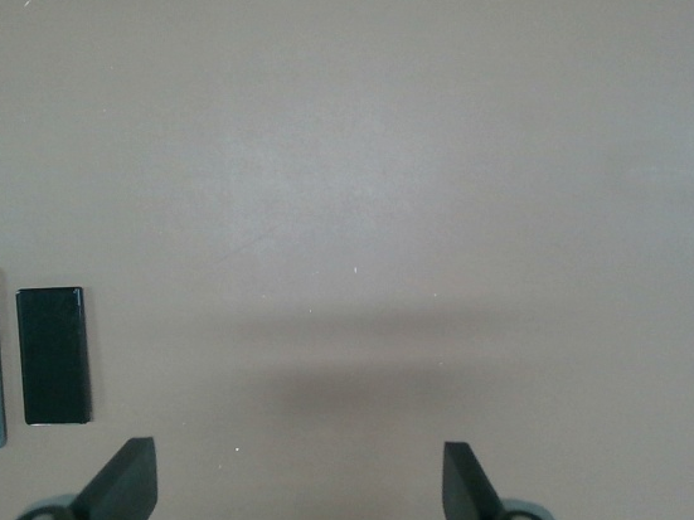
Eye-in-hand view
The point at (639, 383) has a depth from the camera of 57 centimetres.
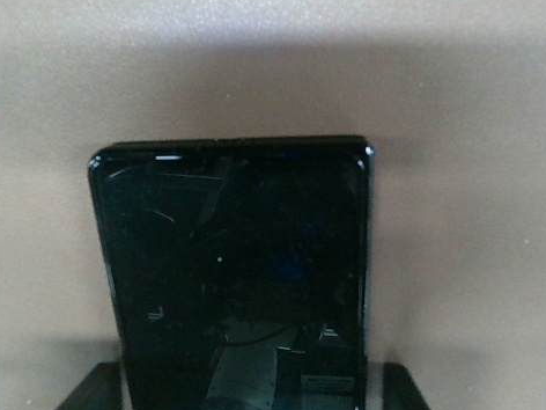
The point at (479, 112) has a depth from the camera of 11 centimetres.
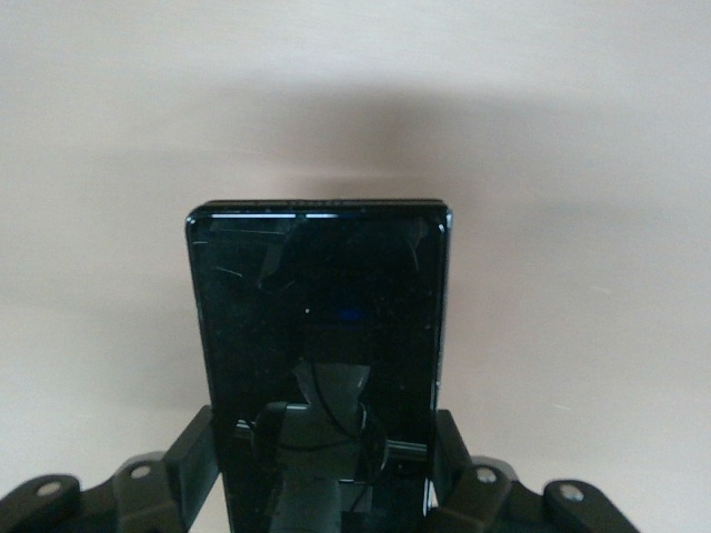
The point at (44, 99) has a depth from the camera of 20 centimetres.
